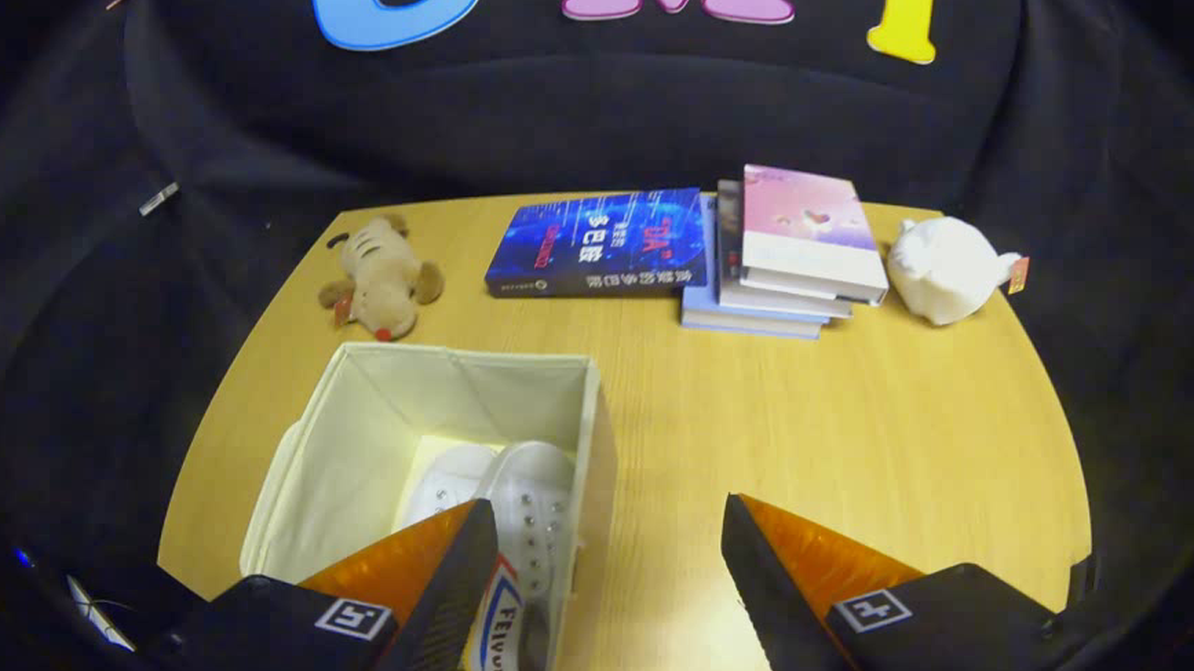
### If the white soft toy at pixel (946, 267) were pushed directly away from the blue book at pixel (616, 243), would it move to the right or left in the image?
right

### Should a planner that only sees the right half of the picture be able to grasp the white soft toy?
yes

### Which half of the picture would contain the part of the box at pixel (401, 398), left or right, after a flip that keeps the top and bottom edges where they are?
right

